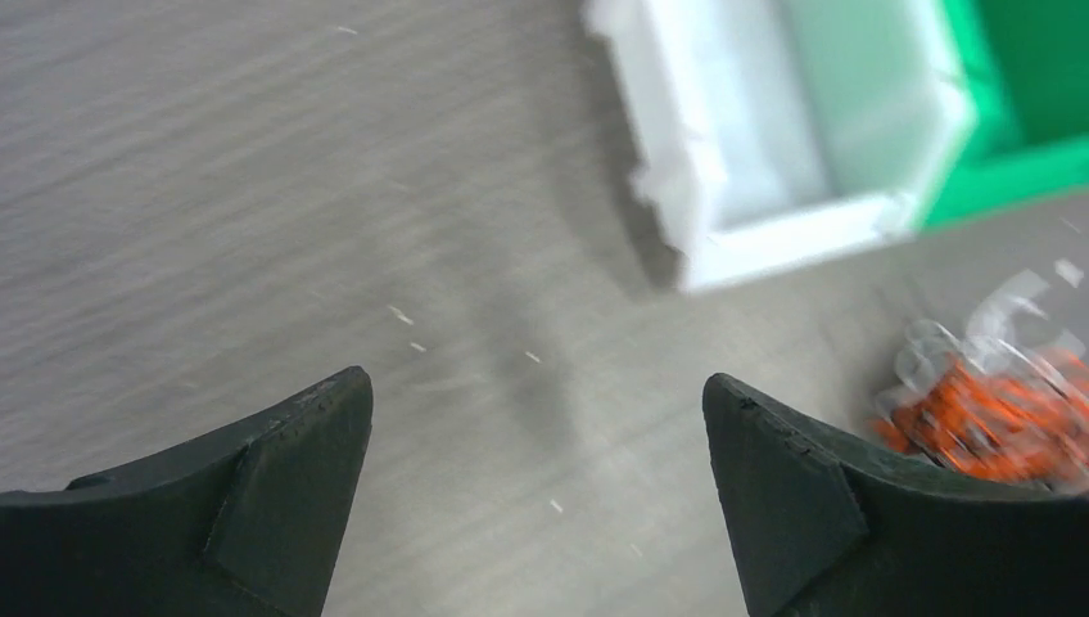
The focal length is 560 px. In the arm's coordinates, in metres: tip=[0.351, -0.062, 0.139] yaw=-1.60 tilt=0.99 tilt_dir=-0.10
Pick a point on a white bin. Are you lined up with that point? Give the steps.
White bin: at (799, 103)
Where the gripper would land if lowered vertically: (512, 378)
Offset right in the picture: about 0.153 m
Offset up in the picture: about 0.146 m
Picture right, in the arm's axes = (cos(yaw), sin(yaw)) = (cos(-1.60), sin(-1.60)) = (-0.029, -1.000)
Picture up, in the arm's axes = (-sin(yaw), cos(yaw)) = (1.000, -0.029)
Move = offset right * picture right + offset up * picture up = 0.153 * (-0.029, -1.000) + 0.146 * (1.000, -0.029) = (0.142, -0.157) m
New position = tip + move = (0.351, -0.062) + (0.142, -0.157) = (0.493, -0.219) m
Length of the move = sqrt(0.142^2 + (-0.157)^2) = 0.212 m
Lined up (within 0.02 m)? 0.212 >= 0.02, so no
